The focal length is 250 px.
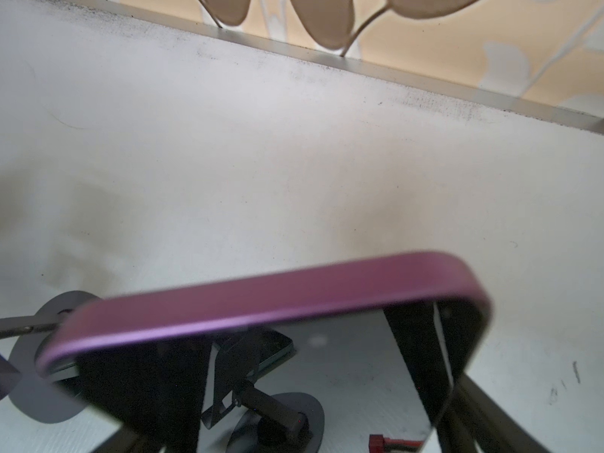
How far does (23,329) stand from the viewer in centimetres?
17.7

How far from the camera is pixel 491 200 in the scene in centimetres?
20.6

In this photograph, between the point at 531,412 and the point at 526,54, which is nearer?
the point at 531,412

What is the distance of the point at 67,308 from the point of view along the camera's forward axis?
22.2 cm

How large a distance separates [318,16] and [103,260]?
0.299 metres

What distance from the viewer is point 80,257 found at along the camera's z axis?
0.777 ft

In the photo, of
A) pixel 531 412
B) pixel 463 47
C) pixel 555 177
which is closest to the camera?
pixel 531 412

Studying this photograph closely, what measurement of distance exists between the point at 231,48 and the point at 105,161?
172mm

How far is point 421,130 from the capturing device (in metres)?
0.232

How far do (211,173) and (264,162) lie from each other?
51mm

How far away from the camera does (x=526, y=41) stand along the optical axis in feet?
0.664

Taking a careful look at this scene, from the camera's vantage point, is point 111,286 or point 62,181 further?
point 62,181

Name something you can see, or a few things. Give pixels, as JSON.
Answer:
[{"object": "phone", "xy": [264, 298]}]

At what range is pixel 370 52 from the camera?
0.269 meters

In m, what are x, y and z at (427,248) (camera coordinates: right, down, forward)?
(0.104, 0.016, 0.201)

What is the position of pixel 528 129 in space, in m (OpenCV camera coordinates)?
(0.213, -0.086, 0.219)

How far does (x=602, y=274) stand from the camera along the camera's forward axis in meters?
0.179

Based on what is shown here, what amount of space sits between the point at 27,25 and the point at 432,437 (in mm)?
579
